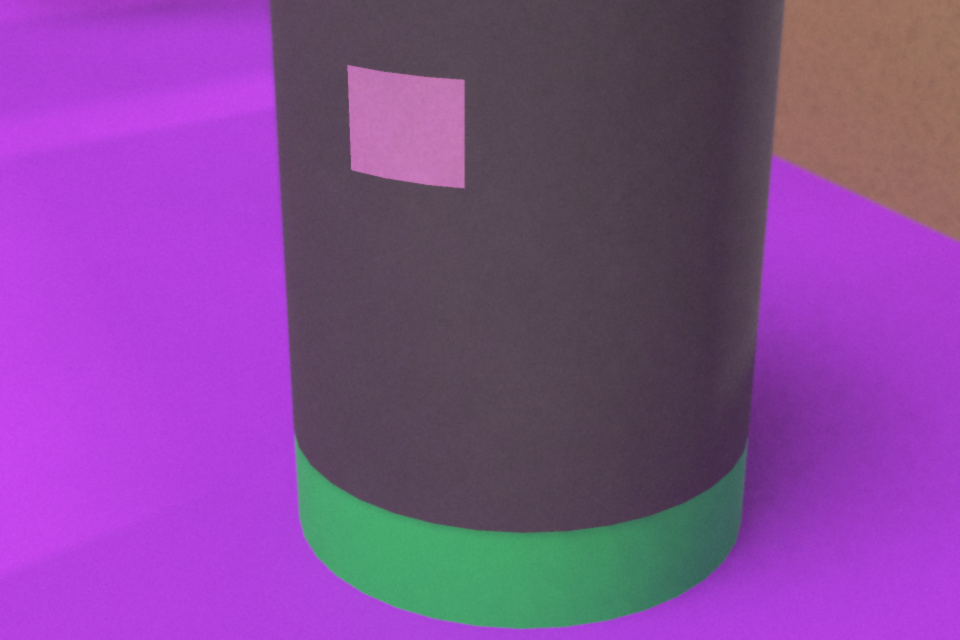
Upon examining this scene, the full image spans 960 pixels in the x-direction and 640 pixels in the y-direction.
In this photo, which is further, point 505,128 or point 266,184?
point 266,184

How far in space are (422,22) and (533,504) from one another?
0.063m

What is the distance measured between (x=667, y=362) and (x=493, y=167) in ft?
0.116

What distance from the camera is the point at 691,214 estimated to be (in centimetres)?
18.0

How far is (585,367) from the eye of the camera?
182 mm

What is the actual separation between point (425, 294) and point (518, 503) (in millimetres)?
30

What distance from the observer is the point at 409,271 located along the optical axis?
180mm

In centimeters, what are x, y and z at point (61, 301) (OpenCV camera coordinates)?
(-8.5, -0.4, 30.0)

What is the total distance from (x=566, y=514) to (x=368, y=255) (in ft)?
0.138

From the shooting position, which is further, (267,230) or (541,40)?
(267,230)

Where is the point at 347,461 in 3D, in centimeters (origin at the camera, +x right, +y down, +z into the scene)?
(-1.8, 1.9, 19.8)

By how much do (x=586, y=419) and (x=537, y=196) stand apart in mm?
31

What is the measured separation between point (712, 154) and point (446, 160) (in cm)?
3.3

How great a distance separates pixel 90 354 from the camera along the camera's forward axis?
27.6cm

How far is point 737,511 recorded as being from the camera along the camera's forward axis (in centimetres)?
21.4

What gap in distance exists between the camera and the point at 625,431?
0.615ft

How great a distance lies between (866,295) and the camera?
30.3 cm

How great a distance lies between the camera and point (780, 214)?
13.73 inches

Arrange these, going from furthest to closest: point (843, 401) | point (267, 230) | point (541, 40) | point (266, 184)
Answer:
1. point (266, 184)
2. point (267, 230)
3. point (843, 401)
4. point (541, 40)

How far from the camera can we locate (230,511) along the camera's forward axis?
8.84 inches

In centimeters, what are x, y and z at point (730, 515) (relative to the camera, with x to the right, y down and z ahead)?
(3.6, 2.8, 21.0)

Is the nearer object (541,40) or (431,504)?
(541,40)

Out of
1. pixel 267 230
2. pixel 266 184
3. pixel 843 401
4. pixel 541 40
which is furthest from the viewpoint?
pixel 266 184
